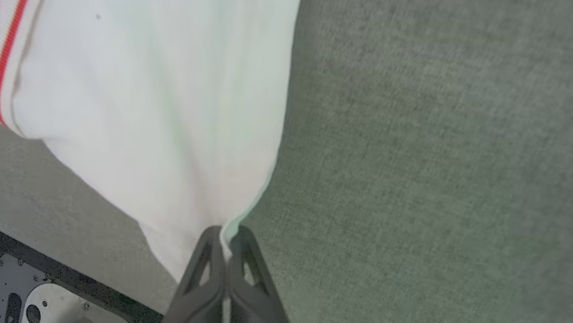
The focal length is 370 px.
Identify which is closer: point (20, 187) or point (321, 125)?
point (321, 125)

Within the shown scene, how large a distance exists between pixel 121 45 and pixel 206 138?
4.2 centimetres

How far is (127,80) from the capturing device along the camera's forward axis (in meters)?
0.117

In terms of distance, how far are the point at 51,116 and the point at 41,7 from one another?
0.038 meters

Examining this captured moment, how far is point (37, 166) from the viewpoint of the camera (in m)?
0.153

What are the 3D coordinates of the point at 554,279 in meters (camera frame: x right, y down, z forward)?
(0.078, 0.035, 0.121)

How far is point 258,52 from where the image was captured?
111 mm

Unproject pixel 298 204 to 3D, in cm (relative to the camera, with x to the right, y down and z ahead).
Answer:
(0.4, 1.5, 13.1)

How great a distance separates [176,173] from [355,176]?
0.058 m

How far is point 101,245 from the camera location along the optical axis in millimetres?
156

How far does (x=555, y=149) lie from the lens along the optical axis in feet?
0.373

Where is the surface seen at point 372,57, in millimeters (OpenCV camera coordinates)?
(25, -31, 117)

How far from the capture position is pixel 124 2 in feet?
0.370

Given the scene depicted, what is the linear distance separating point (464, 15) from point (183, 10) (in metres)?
0.079

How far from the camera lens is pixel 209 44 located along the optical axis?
11.1 centimetres

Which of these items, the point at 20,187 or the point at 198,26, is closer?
the point at 198,26

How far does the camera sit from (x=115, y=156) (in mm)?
123

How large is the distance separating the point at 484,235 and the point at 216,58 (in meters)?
0.096

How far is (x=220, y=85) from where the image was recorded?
0.113 meters

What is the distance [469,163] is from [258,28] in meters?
0.072

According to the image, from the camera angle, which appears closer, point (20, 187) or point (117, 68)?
point (117, 68)
